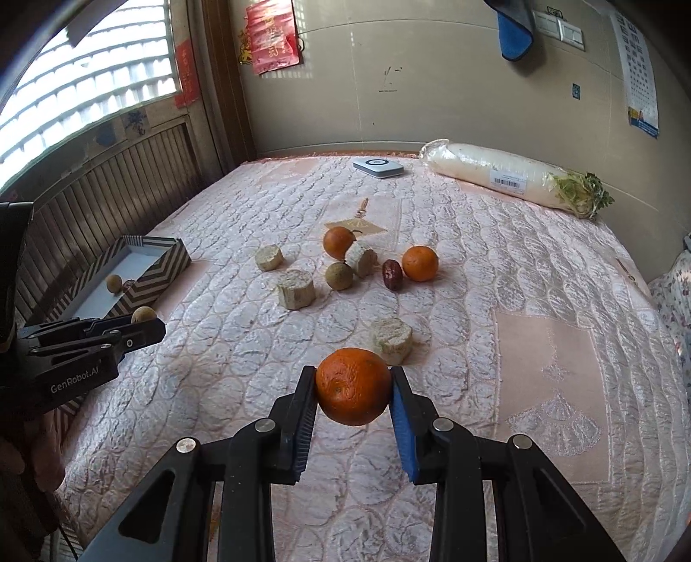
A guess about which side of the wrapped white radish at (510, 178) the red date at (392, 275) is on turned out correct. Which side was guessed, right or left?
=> left
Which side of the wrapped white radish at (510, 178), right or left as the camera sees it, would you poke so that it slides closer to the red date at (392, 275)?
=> right
